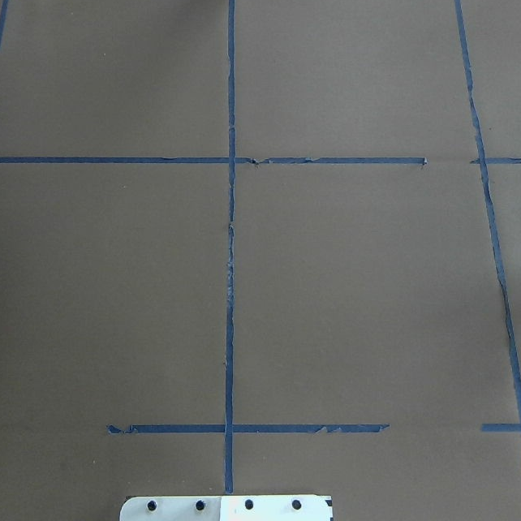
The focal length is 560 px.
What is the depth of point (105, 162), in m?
0.898
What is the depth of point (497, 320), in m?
0.815
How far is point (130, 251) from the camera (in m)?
0.847
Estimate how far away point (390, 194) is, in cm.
88.2
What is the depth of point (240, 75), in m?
0.957
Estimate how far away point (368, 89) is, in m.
0.945
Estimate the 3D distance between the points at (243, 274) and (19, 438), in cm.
37.4
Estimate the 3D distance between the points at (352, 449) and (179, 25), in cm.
74.0
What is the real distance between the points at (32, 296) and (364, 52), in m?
0.674
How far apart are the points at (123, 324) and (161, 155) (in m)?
0.274
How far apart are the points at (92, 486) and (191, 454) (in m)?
0.134
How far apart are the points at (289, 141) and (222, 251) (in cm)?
21.4
